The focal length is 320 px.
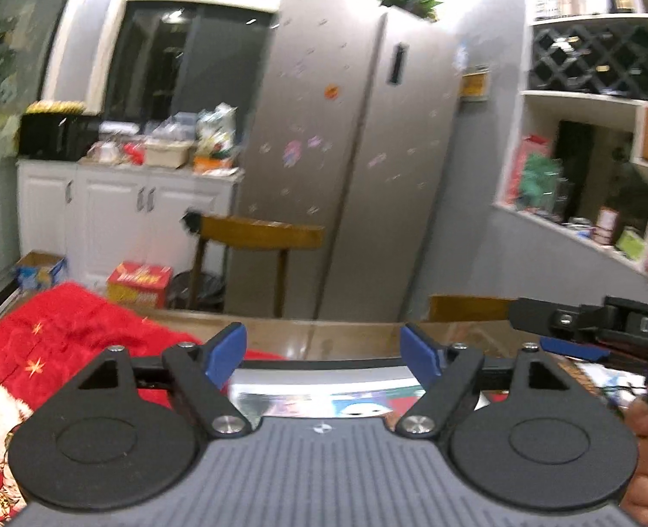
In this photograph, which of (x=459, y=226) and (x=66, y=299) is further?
(x=459, y=226)

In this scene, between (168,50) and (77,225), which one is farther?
(168,50)

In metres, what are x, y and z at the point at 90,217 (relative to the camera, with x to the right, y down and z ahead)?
(-1.263, -0.239, 1.397)

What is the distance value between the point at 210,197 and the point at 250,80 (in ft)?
2.754

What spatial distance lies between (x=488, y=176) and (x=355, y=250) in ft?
2.323

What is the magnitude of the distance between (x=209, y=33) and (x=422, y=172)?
159.2 centimetres

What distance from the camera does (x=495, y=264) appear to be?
3.994 feet

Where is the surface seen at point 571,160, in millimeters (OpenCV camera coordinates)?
(1094, -446, 1055)

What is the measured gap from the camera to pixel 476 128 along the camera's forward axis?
133.6cm

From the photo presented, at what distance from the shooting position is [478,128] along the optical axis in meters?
1.325

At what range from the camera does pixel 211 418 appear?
62 mm

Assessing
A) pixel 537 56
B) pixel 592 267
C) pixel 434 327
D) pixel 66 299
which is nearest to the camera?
pixel 66 299

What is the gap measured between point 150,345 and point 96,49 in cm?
214.3

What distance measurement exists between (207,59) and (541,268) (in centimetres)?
212.6

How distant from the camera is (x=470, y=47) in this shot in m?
1.322

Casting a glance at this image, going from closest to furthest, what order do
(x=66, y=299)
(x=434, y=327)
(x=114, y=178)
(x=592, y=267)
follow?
(x=66, y=299) < (x=434, y=327) < (x=592, y=267) < (x=114, y=178)

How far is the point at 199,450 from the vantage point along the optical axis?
0.172ft

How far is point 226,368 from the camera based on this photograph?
11.8 cm

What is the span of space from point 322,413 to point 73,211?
176.0 centimetres

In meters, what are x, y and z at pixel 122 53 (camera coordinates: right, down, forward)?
(-1.351, -1.387, 1.487)

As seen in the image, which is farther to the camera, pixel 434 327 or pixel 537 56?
pixel 537 56

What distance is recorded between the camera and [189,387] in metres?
0.074

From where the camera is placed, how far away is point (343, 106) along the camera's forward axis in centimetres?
122.1
